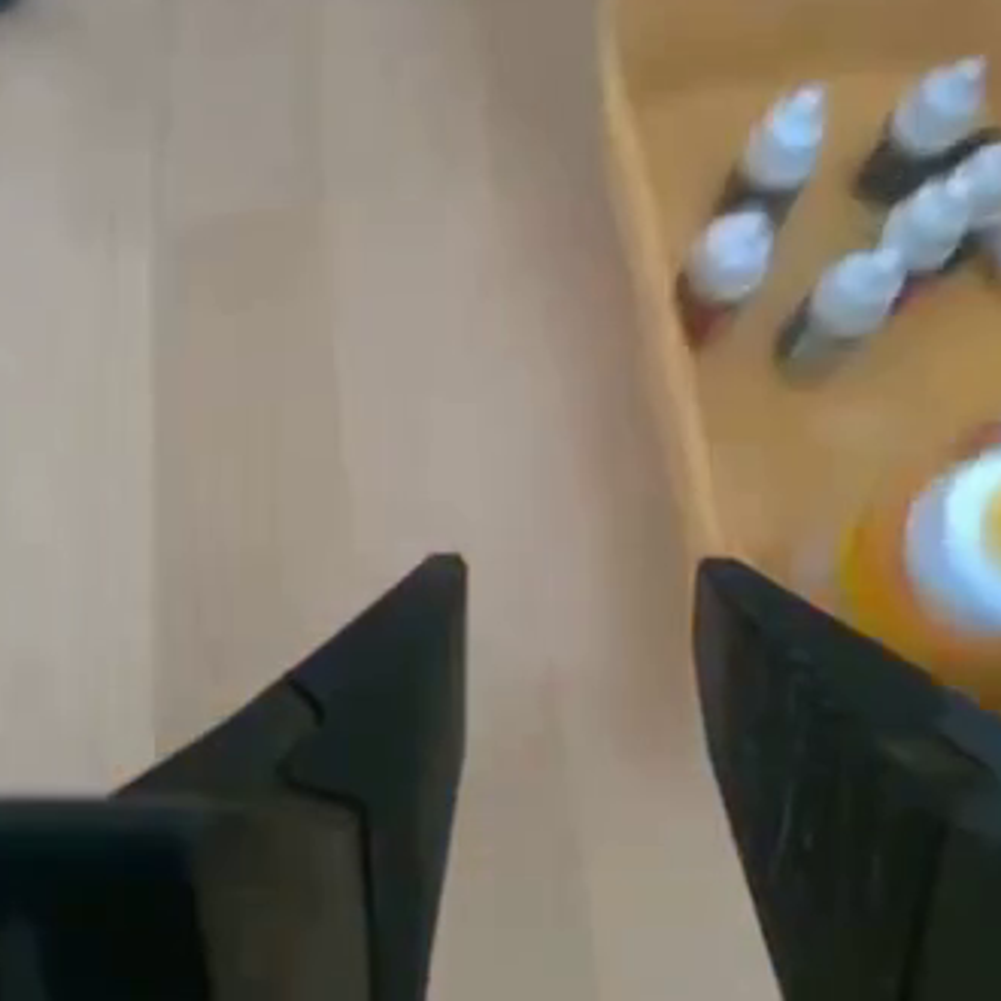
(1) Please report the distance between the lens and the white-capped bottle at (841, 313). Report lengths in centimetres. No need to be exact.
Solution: 23
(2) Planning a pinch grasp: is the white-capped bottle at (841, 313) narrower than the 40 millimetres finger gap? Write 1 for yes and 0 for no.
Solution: 1
